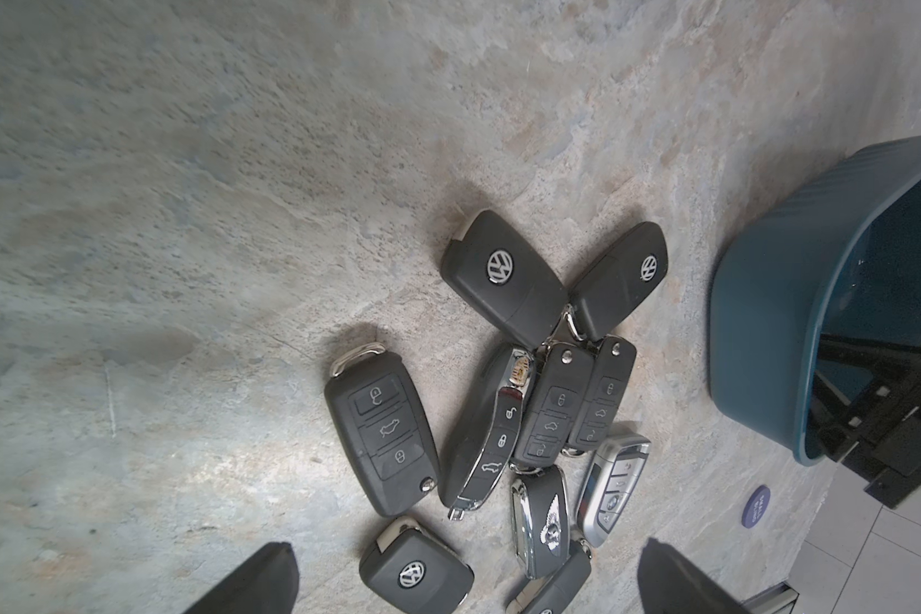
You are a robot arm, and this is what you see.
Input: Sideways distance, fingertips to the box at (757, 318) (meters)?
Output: 0.17 meters right
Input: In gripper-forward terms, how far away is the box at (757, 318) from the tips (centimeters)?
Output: About 14 centimeters
